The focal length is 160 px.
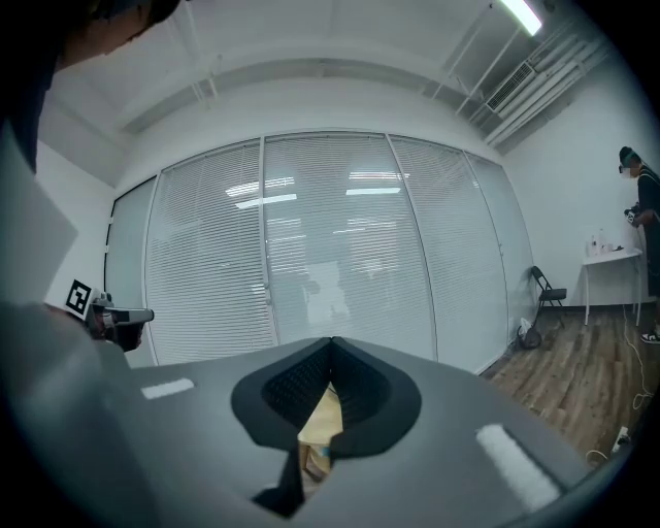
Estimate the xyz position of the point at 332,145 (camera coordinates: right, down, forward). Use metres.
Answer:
(0.007, -0.973, 1.130)

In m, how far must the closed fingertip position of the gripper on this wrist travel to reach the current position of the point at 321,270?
0.893

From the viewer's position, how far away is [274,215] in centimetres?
101.7

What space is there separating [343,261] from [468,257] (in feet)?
3.601

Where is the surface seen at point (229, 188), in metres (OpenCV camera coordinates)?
(-0.795, -0.573, 1.017)

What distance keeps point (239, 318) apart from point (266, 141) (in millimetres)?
1418

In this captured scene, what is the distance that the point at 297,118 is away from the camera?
3.645 ft

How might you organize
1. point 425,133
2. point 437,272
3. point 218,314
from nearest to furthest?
point 218,314 → point 437,272 → point 425,133

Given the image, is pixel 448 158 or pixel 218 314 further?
pixel 448 158

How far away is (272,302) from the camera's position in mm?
943

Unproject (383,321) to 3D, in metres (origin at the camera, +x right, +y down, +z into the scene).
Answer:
(0.347, 0.402, 0.986)

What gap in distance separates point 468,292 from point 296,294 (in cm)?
137.2

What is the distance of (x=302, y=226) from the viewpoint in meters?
1.023

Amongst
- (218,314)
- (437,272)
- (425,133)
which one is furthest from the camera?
(425,133)

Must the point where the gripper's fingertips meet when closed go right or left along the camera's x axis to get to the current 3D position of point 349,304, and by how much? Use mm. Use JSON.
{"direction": "right", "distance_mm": 119}

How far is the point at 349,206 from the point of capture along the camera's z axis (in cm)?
106.5

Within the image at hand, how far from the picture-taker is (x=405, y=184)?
3.623ft

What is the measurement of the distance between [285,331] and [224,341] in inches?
17.60

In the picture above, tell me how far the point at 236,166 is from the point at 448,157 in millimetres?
2028

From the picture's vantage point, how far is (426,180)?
3.743ft

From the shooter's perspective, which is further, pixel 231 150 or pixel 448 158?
pixel 448 158

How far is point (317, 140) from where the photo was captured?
112.7 centimetres

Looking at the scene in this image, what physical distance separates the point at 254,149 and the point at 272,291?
3.910 feet

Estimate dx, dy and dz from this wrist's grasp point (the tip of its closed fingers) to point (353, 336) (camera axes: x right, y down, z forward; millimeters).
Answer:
(147, 439, 851)

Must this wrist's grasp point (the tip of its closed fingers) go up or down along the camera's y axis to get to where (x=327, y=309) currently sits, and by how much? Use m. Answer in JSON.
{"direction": "down", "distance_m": 0.255}

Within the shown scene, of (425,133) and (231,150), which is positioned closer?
(231,150)

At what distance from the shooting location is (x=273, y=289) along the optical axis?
0.956 meters
